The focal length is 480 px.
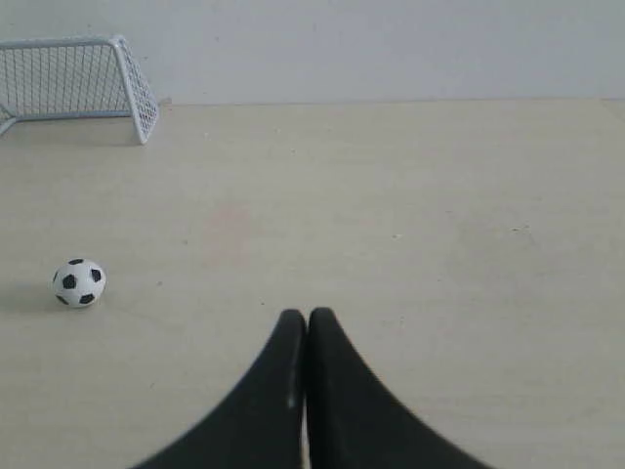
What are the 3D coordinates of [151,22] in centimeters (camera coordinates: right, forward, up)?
(-20.1, 61.3, 24.3)

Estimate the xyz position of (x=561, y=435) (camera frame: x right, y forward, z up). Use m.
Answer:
(0.142, 0.275, -0.124)

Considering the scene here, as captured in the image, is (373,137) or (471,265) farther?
(373,137)

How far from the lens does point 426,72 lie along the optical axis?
63.8 cm

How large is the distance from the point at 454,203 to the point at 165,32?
423 millimetres

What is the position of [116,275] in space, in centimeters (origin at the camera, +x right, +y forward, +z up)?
(-15.9, 39.5, -4.9)

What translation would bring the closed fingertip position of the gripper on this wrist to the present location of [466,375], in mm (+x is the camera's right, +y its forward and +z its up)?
(99, 189, -70)

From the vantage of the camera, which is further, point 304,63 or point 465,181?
point 304,63

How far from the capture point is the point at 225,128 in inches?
24.31

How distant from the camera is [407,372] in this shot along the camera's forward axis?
0.311 metres

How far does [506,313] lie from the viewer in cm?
35.1

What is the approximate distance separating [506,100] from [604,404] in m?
0.470

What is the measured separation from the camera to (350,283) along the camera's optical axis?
0.379 meters

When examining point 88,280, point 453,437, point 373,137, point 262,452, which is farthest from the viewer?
point 373,137

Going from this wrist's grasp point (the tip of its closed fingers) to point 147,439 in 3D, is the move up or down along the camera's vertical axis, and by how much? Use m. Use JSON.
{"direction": "down", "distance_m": 0.097}

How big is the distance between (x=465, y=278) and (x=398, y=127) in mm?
278

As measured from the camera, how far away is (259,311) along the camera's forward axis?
1.175ft

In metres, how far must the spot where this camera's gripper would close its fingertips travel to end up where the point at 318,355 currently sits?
0.028

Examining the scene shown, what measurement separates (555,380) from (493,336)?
0.045 m

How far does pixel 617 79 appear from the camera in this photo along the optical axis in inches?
25.01

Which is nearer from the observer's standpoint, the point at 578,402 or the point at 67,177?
the point at 578,402

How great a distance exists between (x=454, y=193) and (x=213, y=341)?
27.7cm

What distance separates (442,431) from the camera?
0.279 meters

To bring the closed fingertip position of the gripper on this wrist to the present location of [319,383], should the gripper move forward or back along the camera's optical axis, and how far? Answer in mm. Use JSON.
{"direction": "back", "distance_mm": 35}

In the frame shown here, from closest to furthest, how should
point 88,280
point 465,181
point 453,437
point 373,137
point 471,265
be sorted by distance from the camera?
point 453,437, point 88,280, point 471,265, point 465,181, point 373,137

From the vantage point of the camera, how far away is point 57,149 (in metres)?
0.579

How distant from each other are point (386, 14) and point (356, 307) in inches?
15.49
